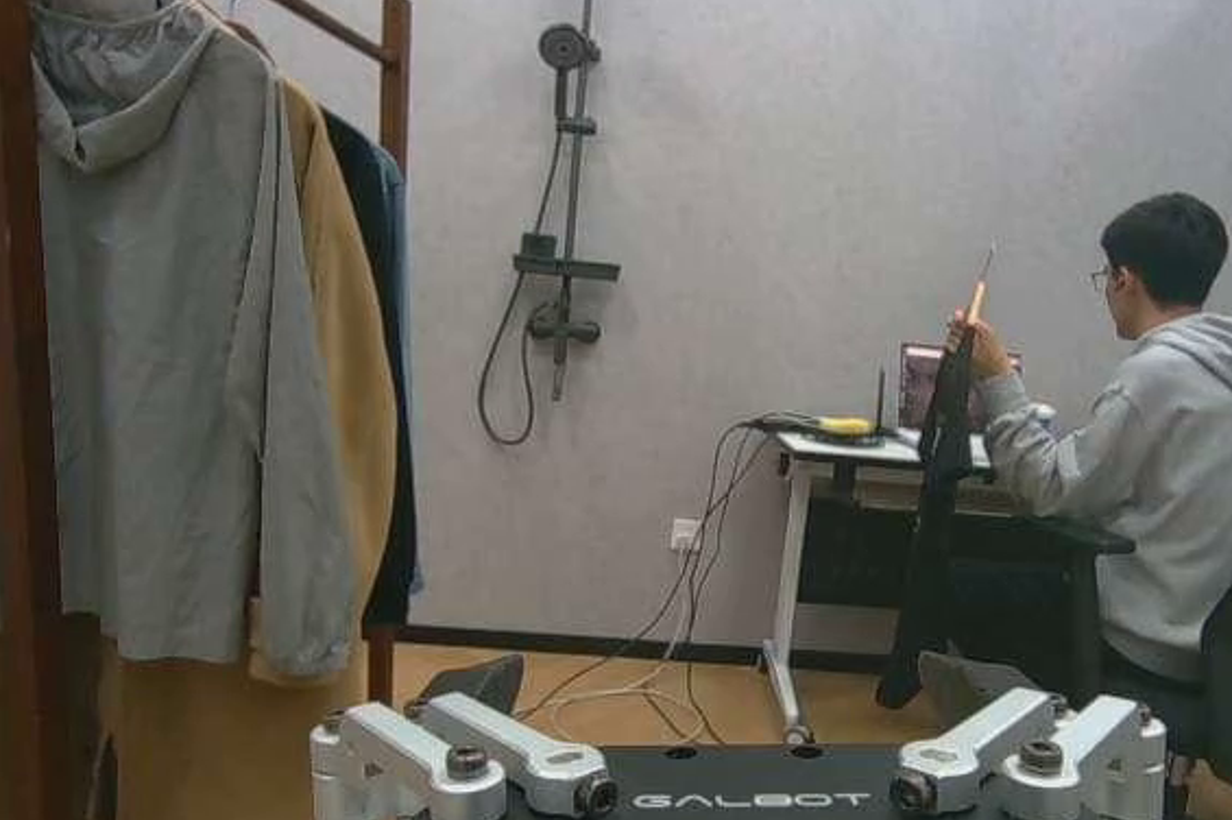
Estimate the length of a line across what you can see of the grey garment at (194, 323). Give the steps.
Real size: about 27.5 cm
Endpoints: (50, 332), (312, 317)
Apparent size = sqrt((312 - 50)^2 + (332 - 317)^2) = 262 px
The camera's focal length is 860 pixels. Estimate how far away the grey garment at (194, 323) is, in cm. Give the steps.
Depth = focal length * real size / apparent size = 860 * 27.5 / 262 = 90.3 cm
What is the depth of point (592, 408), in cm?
241.9
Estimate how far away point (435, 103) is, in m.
2.249
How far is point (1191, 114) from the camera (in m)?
2.347
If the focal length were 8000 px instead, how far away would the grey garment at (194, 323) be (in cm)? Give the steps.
Depth = focal length * real size / apparent size = 8000 * 27.5 / 262 = 839.7 cm
